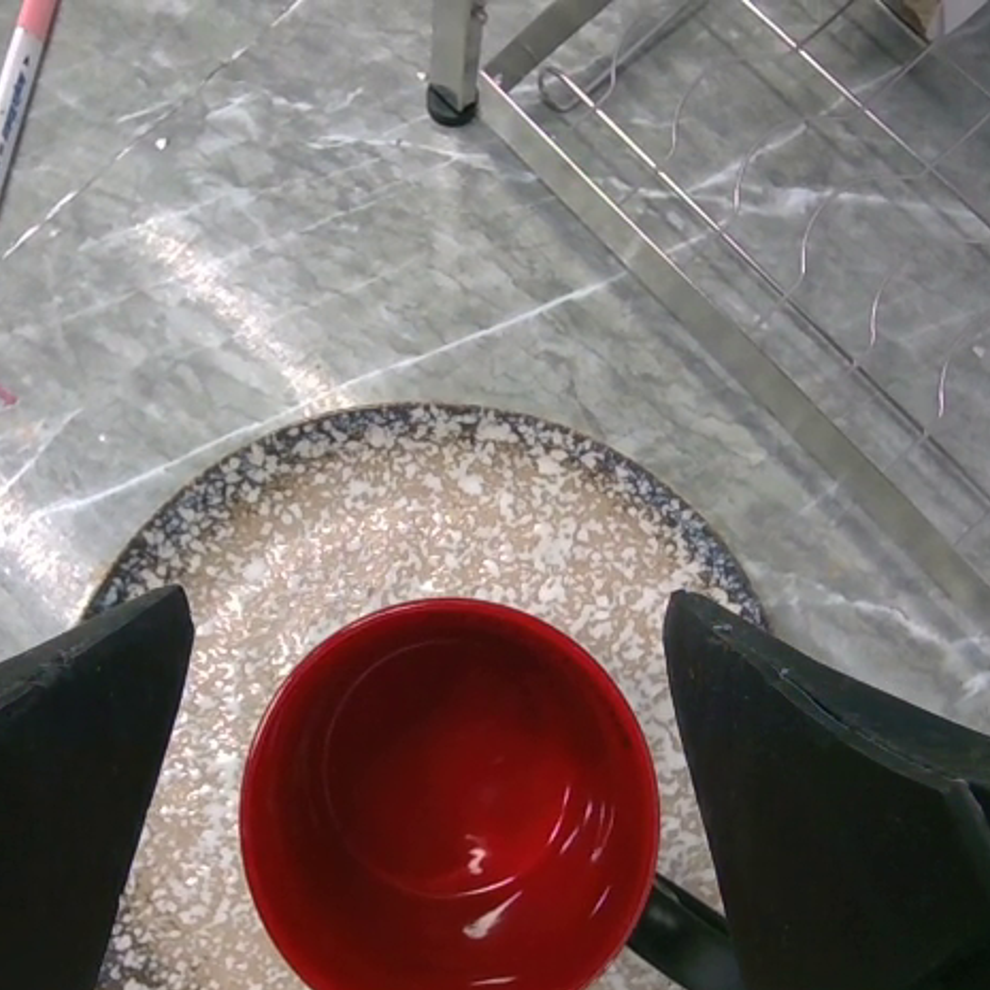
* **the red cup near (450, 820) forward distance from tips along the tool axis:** 23 millimetres.
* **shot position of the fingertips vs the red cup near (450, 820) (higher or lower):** Higher.
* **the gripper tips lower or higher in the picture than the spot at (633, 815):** Higher.
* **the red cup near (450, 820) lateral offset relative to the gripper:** Right by 4 millimetres.
